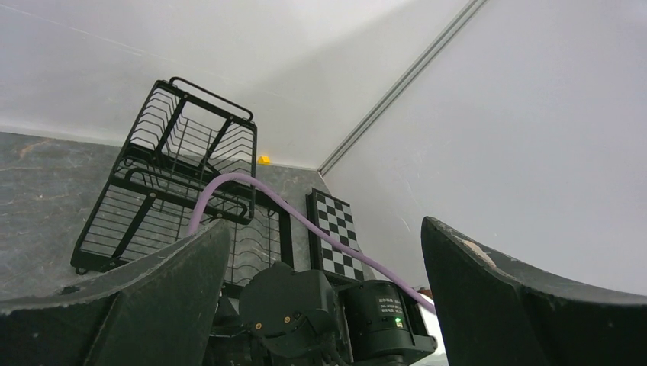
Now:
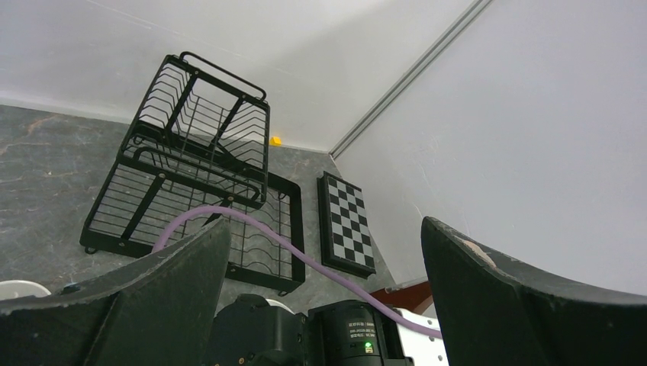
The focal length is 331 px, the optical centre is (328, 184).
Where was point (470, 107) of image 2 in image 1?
[450, 123]
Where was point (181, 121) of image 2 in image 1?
[171, 143]
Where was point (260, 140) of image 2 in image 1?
[248, 159]
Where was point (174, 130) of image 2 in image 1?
[164, 151]
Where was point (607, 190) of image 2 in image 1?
[580, 197]
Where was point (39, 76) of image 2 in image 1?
[31, 103]
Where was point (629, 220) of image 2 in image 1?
[602, 226]
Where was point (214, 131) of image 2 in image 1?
[203, 151]
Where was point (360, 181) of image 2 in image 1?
[348, 196]
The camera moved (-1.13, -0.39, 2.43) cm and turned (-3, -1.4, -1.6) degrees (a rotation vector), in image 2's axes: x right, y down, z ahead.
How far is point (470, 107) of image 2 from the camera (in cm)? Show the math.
In image 1: (450, 123)
Lens distortion: small
Corrected for the turn = (450, 123) rotated by (3, 1.4, 1.6) degrees = (463, 108)
Shift in x = 463 − 470 = -7 px, too small to triangulate
Depth ≈ 90.1 cm
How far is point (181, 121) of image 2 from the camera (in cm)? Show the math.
In image 1: (171, 143)
Lens distortion: small
Corrected for the turn = (171, 143) rotated by (3, 1.4, 1.6) degrees = (181, 122)
Shift in y = 122 − 121 = 1 px, too small to triangulate
Depth ≈ 81.7 cm
